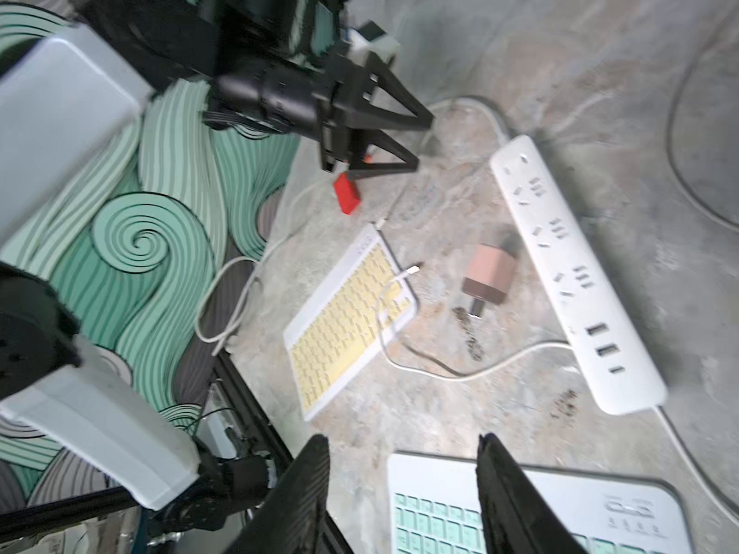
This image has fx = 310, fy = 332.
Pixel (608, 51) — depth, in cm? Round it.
25 centimeters
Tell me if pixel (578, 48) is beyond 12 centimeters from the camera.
Yes
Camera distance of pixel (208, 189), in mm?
628 millimeters
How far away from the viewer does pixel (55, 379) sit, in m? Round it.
0.29 meters
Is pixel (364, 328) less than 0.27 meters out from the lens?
No
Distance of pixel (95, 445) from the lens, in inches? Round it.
13 inches
